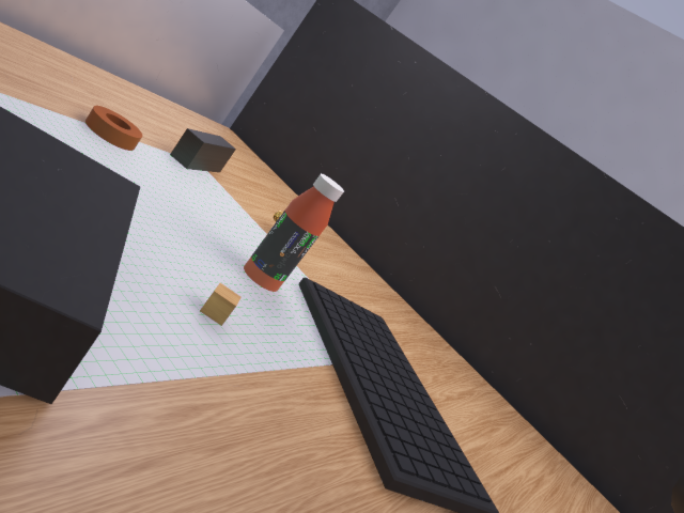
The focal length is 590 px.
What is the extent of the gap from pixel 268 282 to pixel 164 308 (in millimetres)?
173

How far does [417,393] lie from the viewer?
60.9cm

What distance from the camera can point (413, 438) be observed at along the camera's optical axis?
516mm

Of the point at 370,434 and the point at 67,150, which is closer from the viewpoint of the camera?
the point at 67,150

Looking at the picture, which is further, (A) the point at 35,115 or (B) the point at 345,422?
(A) the point at 35,115

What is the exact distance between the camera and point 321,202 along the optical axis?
0.603 metres

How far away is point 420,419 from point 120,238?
0.324 metres

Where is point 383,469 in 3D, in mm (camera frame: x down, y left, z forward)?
(166, -32, 460)

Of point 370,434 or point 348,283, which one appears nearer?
point 370,434

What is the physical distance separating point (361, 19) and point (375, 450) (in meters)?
0.853

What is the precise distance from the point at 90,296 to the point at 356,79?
855 mm

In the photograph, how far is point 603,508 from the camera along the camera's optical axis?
75.0 centimetres

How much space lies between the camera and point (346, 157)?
3.513 feet

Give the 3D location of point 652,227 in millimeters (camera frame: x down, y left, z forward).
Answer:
(-40, -426, 812)

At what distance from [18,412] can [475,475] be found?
390mm

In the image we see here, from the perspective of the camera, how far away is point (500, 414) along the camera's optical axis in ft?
2.615

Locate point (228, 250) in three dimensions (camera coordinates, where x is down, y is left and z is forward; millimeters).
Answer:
(-6, 124, 647)

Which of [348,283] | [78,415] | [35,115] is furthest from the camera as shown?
[348,283]

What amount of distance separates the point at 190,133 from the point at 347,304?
31.3 centimetres

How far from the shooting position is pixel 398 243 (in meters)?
1.000

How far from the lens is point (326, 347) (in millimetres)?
595

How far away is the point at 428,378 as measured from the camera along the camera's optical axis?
725 mm

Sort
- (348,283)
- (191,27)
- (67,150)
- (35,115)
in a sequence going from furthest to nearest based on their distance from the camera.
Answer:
(191,27) > (348,283) > (35,115) > (67,150)
